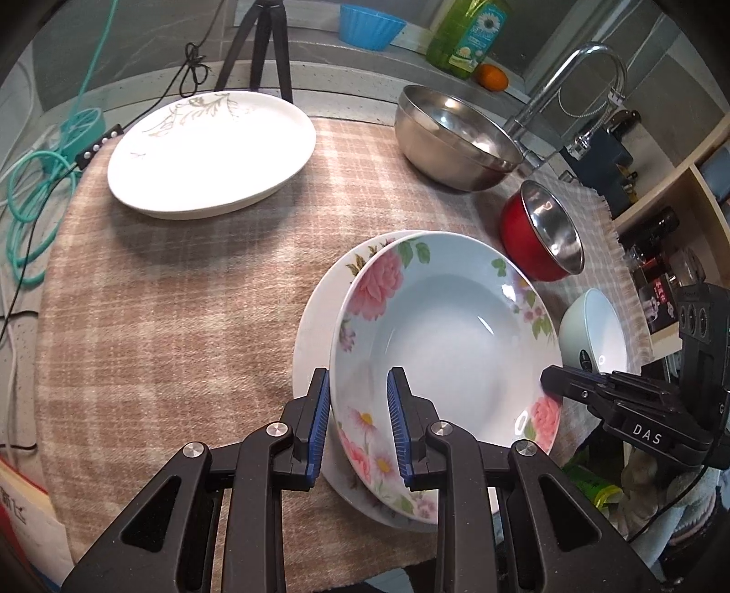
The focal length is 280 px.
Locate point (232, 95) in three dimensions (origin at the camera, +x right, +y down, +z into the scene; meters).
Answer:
(-0.131, -0.214, 0.207)

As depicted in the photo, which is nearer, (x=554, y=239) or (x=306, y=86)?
(x=554, y=239)

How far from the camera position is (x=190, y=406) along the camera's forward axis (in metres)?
0.131

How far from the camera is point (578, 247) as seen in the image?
9.58 inches

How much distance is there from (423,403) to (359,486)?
0.064 meters

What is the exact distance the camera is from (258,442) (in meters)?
0.072

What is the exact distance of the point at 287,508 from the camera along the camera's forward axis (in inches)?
4.96

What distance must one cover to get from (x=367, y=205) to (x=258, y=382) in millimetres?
160

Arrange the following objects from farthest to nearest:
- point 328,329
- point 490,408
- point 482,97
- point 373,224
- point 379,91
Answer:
point 482,97 > point 379,91 > point 373,224 > point 490,408 > point 328,329

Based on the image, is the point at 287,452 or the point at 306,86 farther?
the point at 306,86

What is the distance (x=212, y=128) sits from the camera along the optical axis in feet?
0.690

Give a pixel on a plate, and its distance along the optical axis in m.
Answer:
(437, 337), 0.178 m

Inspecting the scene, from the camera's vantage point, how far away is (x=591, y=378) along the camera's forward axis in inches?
5.56

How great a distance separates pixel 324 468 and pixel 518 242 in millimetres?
245

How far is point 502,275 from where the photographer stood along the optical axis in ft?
0.605

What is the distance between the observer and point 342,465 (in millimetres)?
122

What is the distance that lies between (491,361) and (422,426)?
12.8cm

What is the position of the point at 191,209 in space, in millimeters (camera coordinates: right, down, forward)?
(-101, -56, 140)
